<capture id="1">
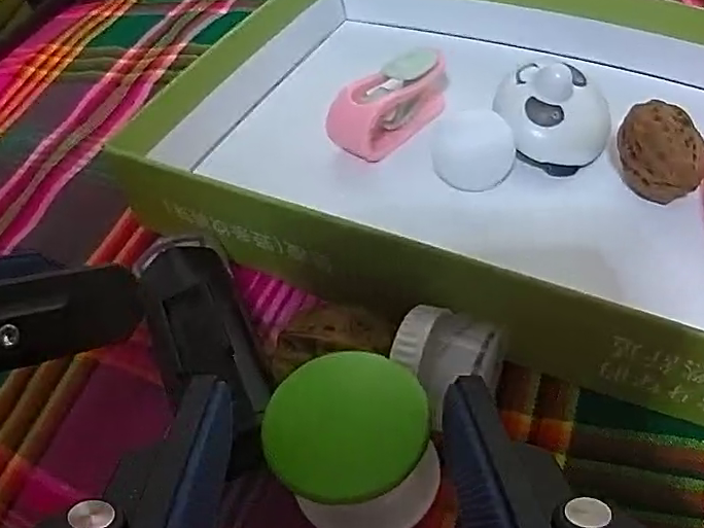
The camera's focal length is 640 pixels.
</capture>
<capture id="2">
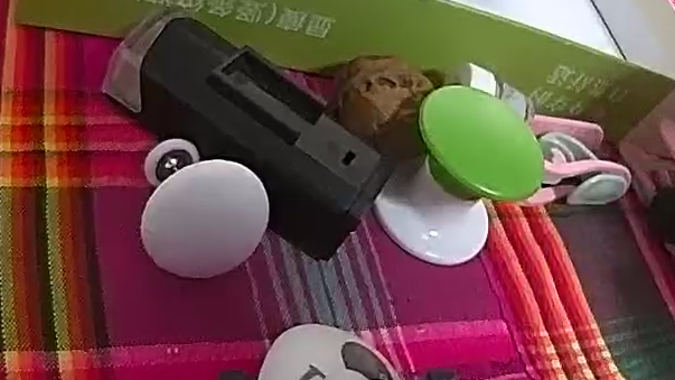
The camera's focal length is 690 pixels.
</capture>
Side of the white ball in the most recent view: left.
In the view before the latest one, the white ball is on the right.
